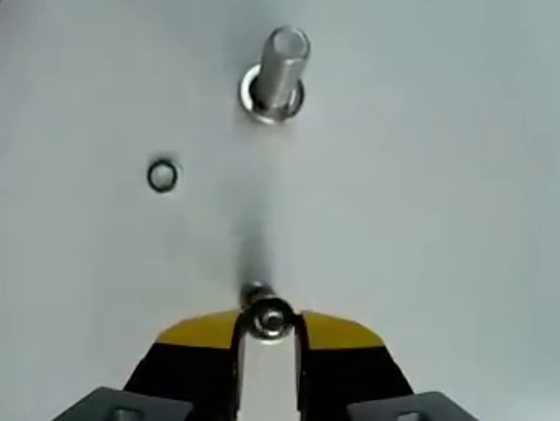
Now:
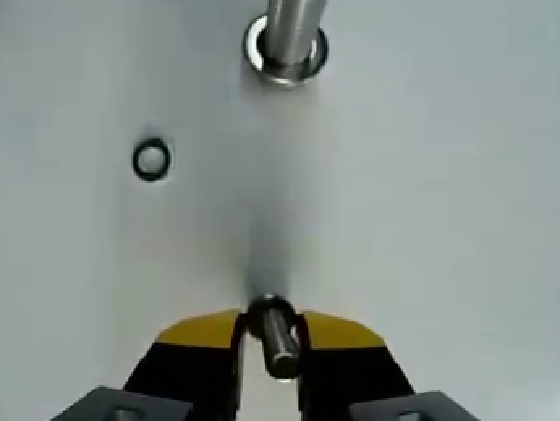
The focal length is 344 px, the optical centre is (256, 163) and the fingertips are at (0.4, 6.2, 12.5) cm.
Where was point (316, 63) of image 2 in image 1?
[294, 107]
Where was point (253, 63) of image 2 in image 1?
[244, 105]
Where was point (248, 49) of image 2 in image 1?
[241, 92]
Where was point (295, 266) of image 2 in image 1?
[278, 268]
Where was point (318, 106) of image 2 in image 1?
[300, 137]
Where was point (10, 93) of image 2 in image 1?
[33, 110]
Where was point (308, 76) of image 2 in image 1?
[288, 117]
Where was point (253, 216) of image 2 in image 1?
[243, 225]
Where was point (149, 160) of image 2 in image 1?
[161, 176]
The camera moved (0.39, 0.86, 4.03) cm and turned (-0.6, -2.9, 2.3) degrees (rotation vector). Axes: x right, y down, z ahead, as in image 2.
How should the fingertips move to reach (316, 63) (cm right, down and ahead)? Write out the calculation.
Same point in image 1: (294, 107)
Lens distortion: small
Without the rotation = (294, 107) rotated by (0.6, 2.9, -2.3) degrees = (309, 101)
Disparity in y = 101 − 63 = 38 px
Pixels from centre = 101 − 163 = -62 px
Depth = (focal length × move down − pixels from centre × move ahead) / disparity = (344 × 0.86 − (-62) × 4.03) / 38 = (295.84 − (-249.86)) / 38 = 545.7 / 38 = 14.4 cm
Right of the camera ≈ 2.6 cm
Down from the camera ≈ -4.4 cm
From the fingertips = (right, down, depth) − fingertips = (2.6, -4.4, 14.4) − (0.4, 6.2, 12.5) = (2.2, -10.6, 1.9) cm
Would closing now pinch that exact spot? no
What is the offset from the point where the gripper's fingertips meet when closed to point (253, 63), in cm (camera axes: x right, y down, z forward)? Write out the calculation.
Same point in image 1: (244, 105)
Lens distortion: small
Without the rotation = (244, 105) rotated by (0.6, 2.9, -2.3) degrees = (259, 102)
Disparity in y = 102 − 63 = 39 px
Pixels from centre = 102 − 163 = -61 px
Depth = (focal length × move down − pixels from centre × move ahead) / disparity = (344 × 0.86 − (-61) × 4.03) / 39 = (295.84 − (-245.83)) / 39 = 541.67 / 39 = 13.9 cm
Right of the camera ≈ -0.1 cm
Down from the camera ≈ -4.2 cm
From the fingertips = (right, down, depth) − fingertips = (-0.1, -4.2, 13.9) − (0.4, 6.2, 12.5) = (-0.5, -10.4, 1.4) cm
Would closing now pinch that exact spot? no
